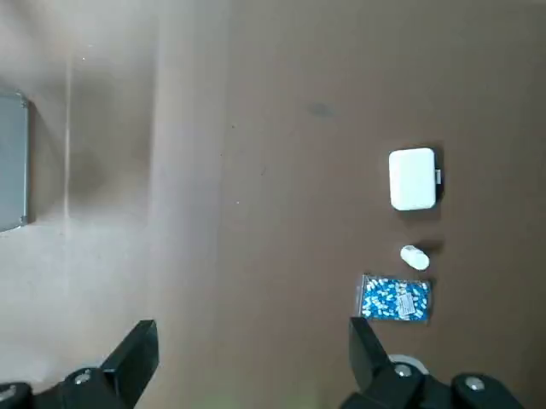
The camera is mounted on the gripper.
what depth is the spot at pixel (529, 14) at About 579 mm
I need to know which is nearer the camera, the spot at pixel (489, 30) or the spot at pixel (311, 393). The spot at pixel (489, 30)
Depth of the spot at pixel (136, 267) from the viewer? About 650 mm
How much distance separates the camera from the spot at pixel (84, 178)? About 628 mm
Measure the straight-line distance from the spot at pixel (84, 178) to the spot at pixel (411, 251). About 632 mm
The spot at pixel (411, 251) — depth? About 605 mm
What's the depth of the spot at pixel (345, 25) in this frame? About 585 mm
